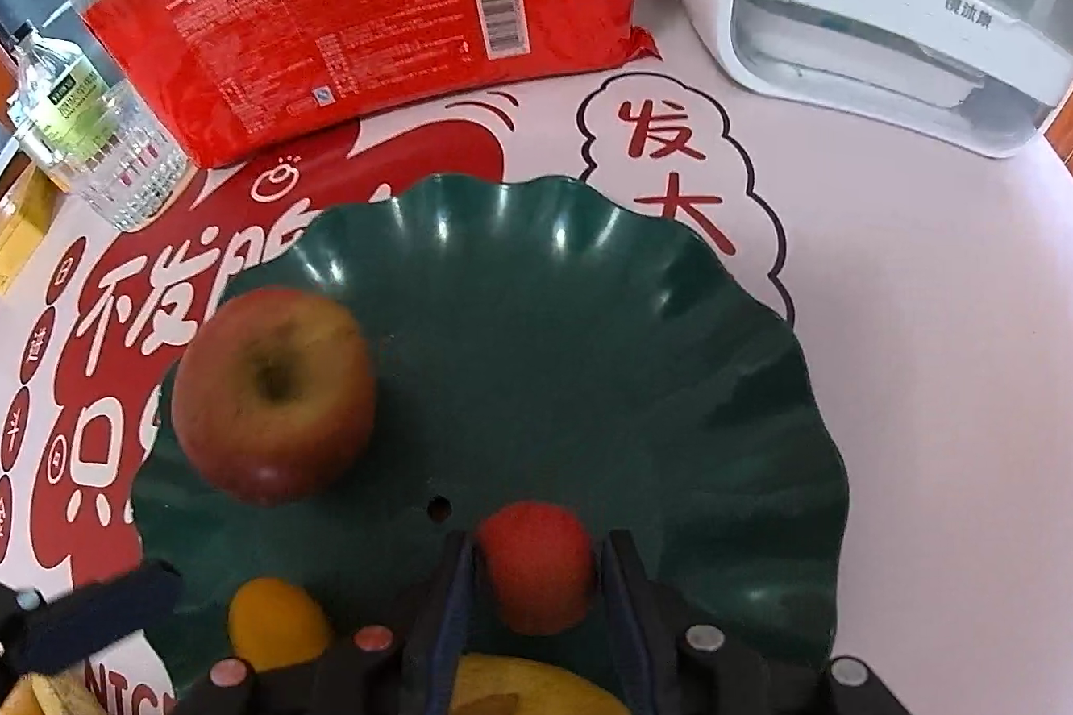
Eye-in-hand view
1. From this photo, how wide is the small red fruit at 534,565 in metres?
0.026
